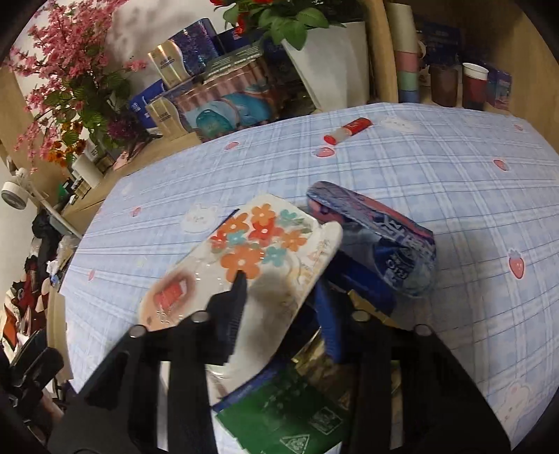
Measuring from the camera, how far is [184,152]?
17.54 inches

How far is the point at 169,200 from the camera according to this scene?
33.3 cm

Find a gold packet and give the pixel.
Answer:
(368, 307)

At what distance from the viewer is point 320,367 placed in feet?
0.277

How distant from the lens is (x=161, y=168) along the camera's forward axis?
1.458 feet

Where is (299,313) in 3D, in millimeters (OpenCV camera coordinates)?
(11, 50, 115)

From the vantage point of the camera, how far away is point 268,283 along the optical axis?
12.7 centimetres

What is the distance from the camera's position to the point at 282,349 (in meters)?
0.102

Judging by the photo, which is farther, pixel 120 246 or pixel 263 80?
pixel 263 80

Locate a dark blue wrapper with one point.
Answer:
(381, 241)

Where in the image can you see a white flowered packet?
[245, 265]

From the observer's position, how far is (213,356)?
0.216 feet

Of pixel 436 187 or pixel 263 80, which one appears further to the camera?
pixel 263 80

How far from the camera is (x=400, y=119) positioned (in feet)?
0.928

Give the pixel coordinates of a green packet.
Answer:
(290, 416)

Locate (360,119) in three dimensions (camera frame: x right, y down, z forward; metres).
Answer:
(0.127, -0.166, 0.296)

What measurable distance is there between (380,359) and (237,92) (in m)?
0.442

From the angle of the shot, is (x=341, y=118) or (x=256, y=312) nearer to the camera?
(x=256, y=312)

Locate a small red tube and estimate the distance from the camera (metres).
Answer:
(348, 131), 0.284 metres

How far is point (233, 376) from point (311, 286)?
0.227ft

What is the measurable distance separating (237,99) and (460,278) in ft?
1.458

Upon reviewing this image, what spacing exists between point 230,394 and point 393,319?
0.123m
